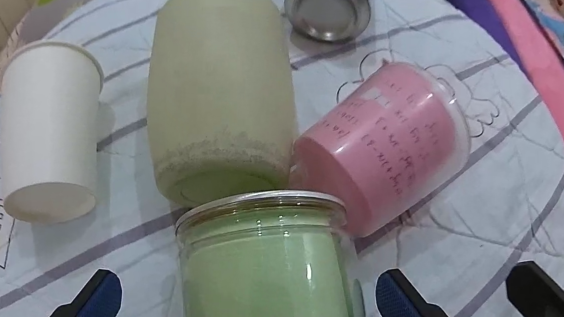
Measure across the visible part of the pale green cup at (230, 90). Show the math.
Real size ≈ 7.0 cm
Endpoints: (147, 101), (292, 83)
Size in the image = sqrt((292 - 147)^2 + (101 - 83)^2) = 146 px
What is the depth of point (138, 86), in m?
0.21
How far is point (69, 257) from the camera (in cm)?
15.0
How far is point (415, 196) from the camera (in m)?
0.13
